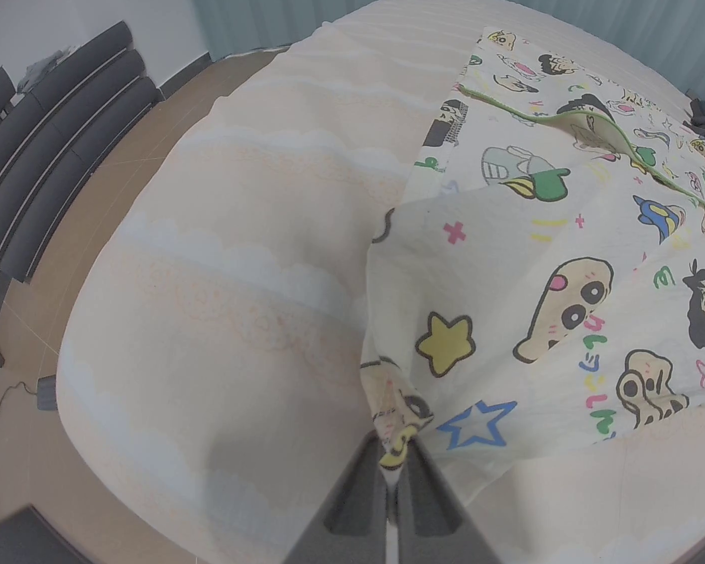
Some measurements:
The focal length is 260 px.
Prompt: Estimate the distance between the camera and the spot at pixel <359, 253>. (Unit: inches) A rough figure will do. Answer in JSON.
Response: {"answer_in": 4}

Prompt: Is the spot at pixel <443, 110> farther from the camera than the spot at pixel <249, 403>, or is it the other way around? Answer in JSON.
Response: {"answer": "spot at pixel <443, 110>"}

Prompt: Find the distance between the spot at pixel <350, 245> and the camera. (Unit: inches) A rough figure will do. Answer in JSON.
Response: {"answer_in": 4}

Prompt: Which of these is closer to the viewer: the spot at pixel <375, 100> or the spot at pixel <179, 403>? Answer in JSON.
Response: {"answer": "spot at pixel <179, 403>"}

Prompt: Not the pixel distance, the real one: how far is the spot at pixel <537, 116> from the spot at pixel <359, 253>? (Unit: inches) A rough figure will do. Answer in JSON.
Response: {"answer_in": 6}

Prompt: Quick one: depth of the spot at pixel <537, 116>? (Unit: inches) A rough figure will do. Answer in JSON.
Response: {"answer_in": 5}

